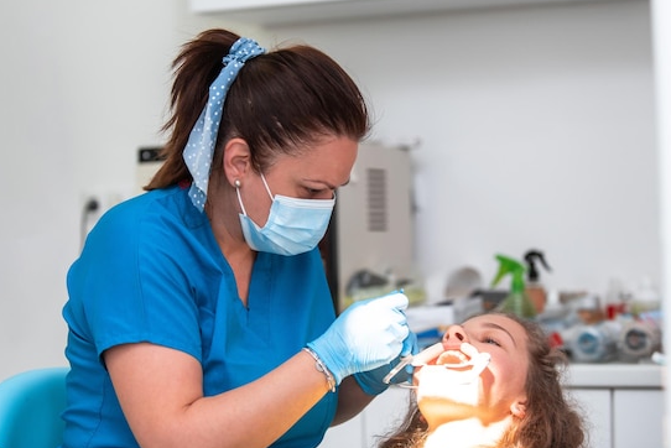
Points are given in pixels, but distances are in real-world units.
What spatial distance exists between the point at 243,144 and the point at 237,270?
0.69 ft

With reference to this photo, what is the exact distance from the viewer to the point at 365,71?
272 cm

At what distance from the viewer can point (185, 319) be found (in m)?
1.20

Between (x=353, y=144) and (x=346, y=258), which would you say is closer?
(x=353, y=144)

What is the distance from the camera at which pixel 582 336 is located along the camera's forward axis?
6.76 ft

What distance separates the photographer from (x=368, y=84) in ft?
8.91

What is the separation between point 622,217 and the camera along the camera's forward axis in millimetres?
2537

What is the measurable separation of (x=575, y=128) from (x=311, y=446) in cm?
150

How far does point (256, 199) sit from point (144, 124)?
165 centimetres

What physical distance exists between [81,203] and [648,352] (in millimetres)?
1793

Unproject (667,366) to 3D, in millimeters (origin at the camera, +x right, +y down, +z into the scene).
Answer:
(216, 93, 581)

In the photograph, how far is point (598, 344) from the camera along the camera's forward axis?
2.04m

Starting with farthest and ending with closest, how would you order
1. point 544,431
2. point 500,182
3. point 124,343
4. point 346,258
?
point 500,182 > point 346,258 > point 544,431 > point 124,343

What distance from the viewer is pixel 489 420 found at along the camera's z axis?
58.8 inches

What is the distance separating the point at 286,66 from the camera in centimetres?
128

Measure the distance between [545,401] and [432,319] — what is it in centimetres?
65

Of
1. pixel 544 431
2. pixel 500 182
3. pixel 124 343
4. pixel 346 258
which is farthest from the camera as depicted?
pixel 500 182

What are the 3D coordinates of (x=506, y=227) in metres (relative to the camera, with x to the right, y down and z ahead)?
(0.50, 0.01, 2.62)

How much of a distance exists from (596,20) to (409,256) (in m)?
0.86

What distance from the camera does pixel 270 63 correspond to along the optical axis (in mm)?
1291

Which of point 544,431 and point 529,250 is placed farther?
point 529,250

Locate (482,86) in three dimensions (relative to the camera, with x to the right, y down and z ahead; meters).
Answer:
(0.43, -0.41, 2.63)

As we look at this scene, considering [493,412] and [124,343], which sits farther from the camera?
[493,412]
